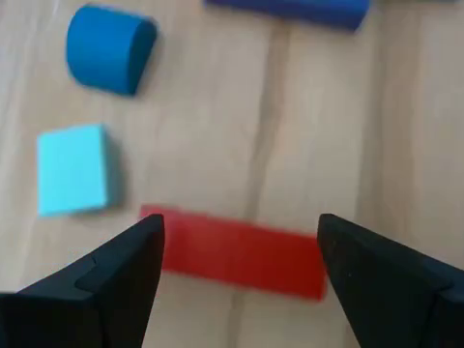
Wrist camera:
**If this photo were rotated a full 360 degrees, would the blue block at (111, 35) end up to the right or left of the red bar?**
left

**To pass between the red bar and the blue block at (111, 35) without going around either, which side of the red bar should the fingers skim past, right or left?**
left

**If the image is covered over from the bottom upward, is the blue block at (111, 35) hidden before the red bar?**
no

